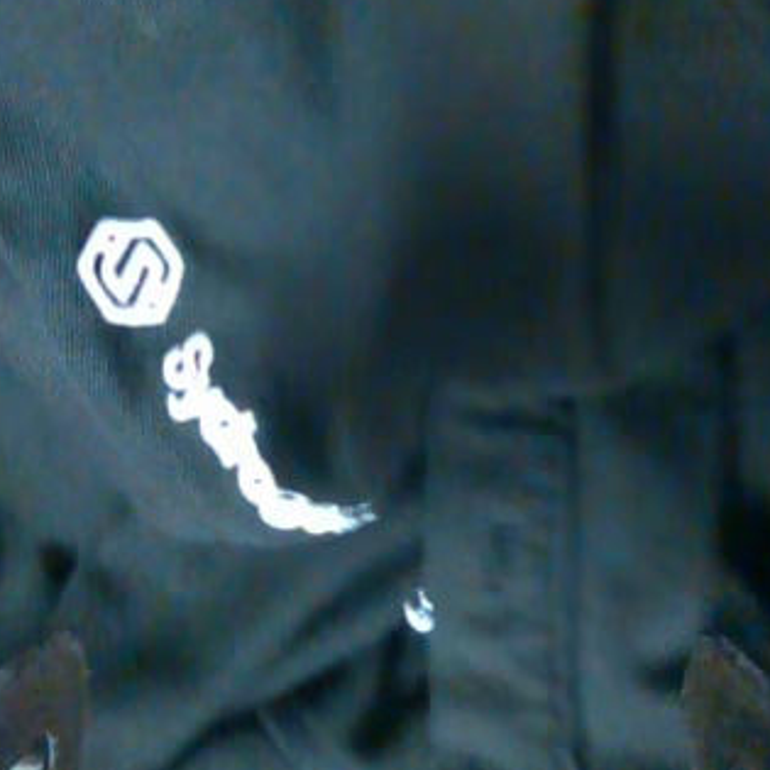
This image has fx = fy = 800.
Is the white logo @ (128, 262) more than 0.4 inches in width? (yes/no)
yes
